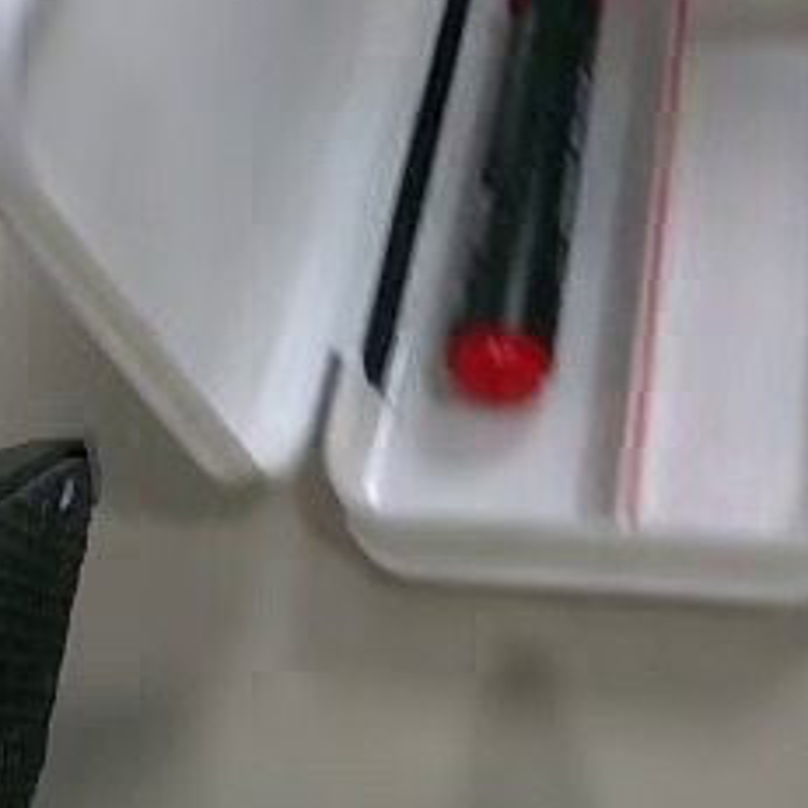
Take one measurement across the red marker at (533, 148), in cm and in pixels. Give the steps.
Real span ≈ 1.4 cm
Opposite edges: (492, 142), (578, 156)
Apparent span = sqrt((578 - 492)^2 + (156 - 142)^2) = 87 px
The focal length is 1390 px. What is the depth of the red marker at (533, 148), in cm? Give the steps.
Distance from the camera = focal length * real span / apparent span = 1390 * 1.4 / 87 = 22.4 cm
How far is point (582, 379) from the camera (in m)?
0.214
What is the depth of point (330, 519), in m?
0.219
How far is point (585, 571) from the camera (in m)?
0.192
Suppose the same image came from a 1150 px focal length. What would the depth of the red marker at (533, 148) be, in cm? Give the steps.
Distance from the camera = focal length * real span / apparent span = 1150 * 1.4 / 87 = 18.5 cm
